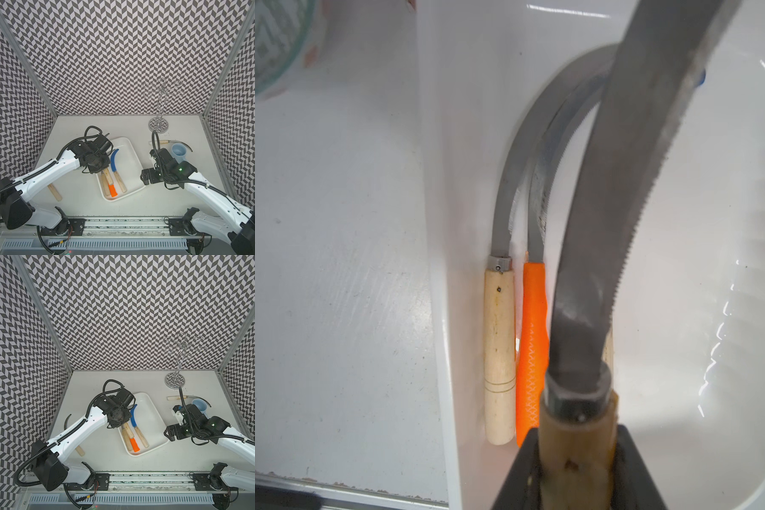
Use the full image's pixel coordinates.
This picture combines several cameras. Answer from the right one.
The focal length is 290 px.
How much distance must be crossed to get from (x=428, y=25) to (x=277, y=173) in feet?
0.465

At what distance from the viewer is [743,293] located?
214 mm

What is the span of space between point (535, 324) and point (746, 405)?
7.64 inches

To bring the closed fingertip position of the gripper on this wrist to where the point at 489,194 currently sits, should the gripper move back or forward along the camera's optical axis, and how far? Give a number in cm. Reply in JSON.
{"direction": "forward", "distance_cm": 11.1}

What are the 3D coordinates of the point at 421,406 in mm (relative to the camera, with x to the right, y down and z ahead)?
(-70, 116, 242)

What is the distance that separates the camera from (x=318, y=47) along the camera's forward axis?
6.60 inches

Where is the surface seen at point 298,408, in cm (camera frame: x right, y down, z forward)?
(-15.5, 10.8, 23.7)

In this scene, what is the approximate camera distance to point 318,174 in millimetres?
203

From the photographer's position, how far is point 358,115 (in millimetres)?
194

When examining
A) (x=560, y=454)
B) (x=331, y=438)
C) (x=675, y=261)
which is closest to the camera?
(x=560, y=454)

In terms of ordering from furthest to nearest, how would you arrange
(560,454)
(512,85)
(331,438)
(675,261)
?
(331,438) → (675,261) → (512,85) → (560,454)

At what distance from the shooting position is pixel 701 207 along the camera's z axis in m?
0.209

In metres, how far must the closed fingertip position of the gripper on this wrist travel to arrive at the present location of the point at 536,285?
0.121

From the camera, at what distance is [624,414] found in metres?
0.246

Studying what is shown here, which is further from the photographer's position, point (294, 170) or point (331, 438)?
point (331, 438)

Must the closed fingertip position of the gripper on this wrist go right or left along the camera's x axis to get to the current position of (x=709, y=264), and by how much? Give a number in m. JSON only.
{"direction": "right", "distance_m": 0.154}

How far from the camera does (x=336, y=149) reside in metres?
0.200

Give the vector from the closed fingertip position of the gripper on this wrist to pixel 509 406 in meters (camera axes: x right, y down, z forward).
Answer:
(-0.015, 0.058, 0.132)

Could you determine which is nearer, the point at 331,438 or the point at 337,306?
the point at 337,306

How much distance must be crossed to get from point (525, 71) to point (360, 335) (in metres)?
0.207

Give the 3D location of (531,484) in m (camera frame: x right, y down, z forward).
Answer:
(0.005, 0.049, 0.063)

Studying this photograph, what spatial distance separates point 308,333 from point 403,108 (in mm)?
159

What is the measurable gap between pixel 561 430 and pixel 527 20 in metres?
0.206

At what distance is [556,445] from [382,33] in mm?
214

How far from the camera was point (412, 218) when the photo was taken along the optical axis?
0.688 ft

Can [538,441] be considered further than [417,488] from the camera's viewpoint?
No

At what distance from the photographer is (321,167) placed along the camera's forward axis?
20.2 cm
